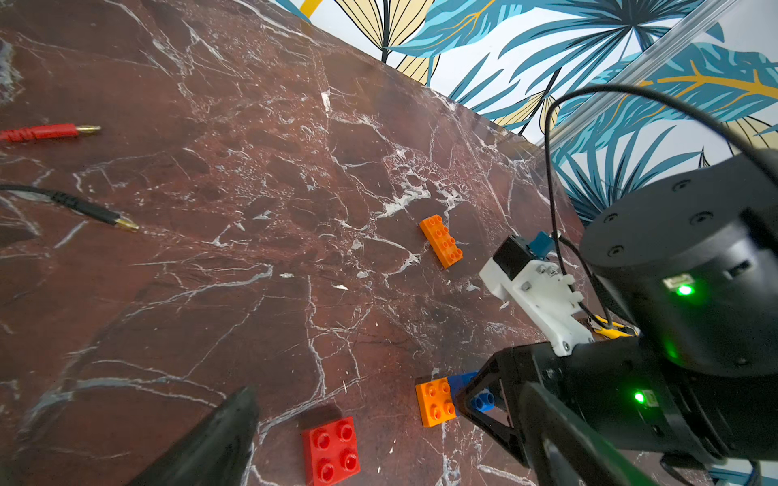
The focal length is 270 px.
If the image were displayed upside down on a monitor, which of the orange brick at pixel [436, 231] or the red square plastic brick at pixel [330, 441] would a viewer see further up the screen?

The red square plastic brick

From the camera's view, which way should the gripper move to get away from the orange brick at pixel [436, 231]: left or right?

Left

